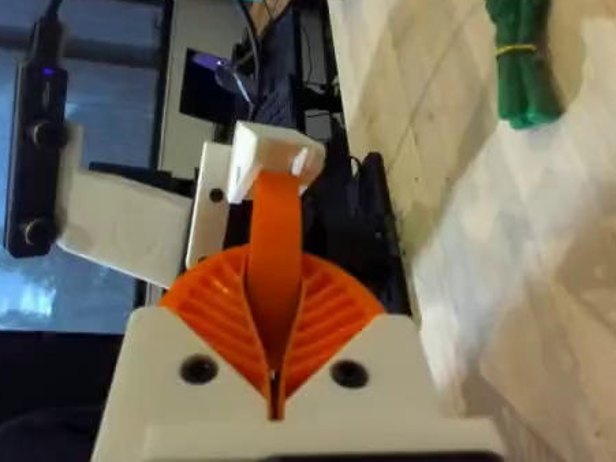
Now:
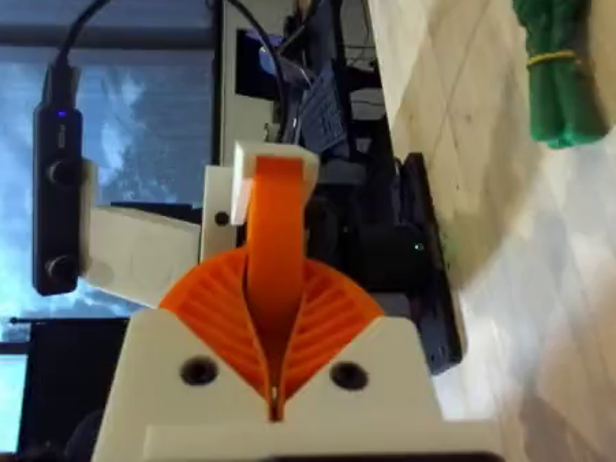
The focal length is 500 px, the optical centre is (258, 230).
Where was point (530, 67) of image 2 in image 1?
[499, 57]
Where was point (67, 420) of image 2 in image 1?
out of view
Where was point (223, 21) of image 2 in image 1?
[170, 42]
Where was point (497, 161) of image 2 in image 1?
[458, 151]
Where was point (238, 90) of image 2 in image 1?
[181, 110]
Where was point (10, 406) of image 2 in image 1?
out of view
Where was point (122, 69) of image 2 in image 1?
hidden
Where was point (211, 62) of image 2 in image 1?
[155, 81]
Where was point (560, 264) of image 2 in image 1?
[517, 233]
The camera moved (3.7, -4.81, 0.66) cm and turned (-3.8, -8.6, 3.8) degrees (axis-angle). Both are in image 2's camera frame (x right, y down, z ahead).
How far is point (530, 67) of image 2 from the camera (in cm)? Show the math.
Same point in image 1: (499, 57)
Lens distortion: small
Without the rotation = (499, 57) rotated by (3.8, 8.6, -3.8) degrees = (593, -19)
Shift in y = -19 - 67 = -86 px
Pixels from centre = -19 - 230 = -249 px
Depth = (focal length * move down - pixels from centre * move ahead) / shift = (500 * (-4.81) - (-249) * 0.66) / (-86) = (-2405 - (-164.34)) / (-86) = -2240.66 / (-86) = 26.1 cm
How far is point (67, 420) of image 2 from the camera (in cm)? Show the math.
Same point in image 1: out of view, so can't triangulate
Depth ≈ 159.5 cm
